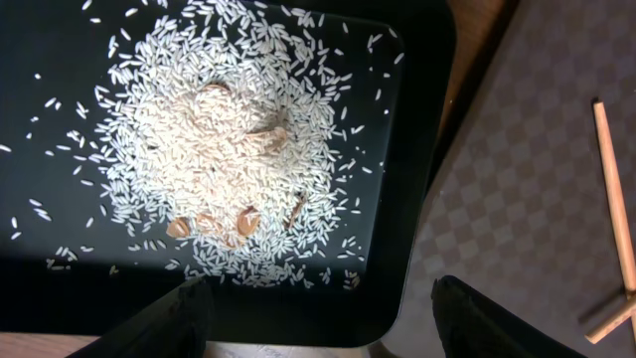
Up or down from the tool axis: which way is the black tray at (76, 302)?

Down

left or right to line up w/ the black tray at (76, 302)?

Left

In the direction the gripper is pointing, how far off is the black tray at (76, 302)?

About 60 millimetres

